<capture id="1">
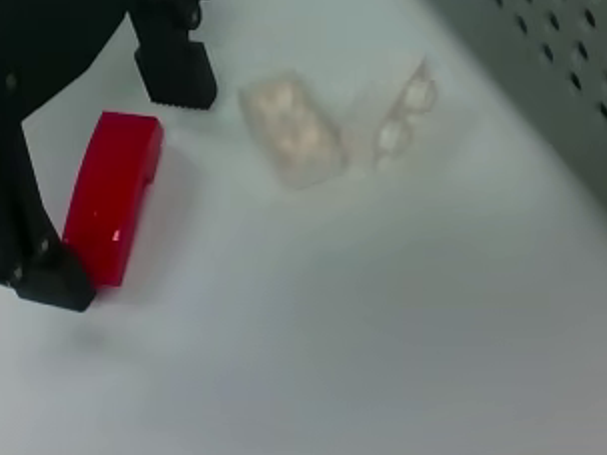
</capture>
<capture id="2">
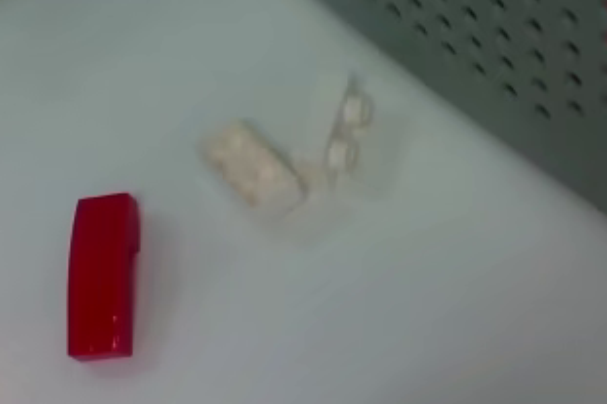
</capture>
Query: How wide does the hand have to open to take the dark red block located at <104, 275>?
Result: 1.8 centimetres
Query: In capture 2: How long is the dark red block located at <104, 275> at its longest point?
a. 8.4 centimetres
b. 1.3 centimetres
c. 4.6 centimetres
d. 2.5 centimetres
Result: c. 4.6 centimetres
